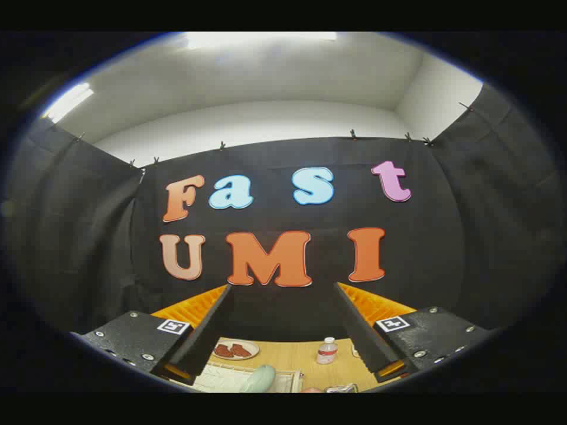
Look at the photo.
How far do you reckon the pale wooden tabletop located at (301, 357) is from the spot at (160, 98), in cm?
246.2 centimeters.

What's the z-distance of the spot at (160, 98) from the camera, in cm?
131.4 centimeters.

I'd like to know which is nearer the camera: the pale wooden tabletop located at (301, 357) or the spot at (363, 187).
The pale wooden tabletop located at (301, 357).

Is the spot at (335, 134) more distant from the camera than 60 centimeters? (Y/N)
Y.

